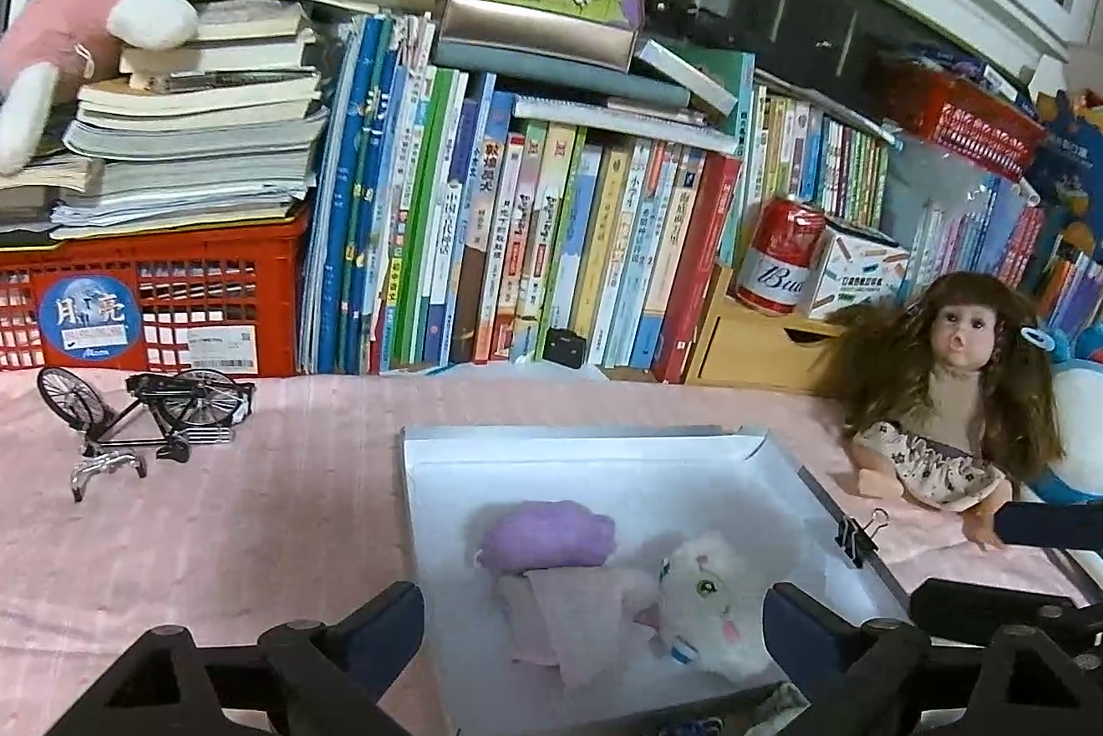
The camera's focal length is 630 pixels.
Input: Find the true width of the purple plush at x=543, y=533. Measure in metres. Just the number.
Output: 0.03
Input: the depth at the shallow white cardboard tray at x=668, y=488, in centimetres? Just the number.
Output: 46
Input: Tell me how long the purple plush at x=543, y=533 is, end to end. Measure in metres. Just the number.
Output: 0.07
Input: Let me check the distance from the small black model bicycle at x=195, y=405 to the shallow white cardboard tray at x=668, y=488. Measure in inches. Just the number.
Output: 14
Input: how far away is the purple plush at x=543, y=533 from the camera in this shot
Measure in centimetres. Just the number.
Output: 32
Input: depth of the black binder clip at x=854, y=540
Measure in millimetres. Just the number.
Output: 412
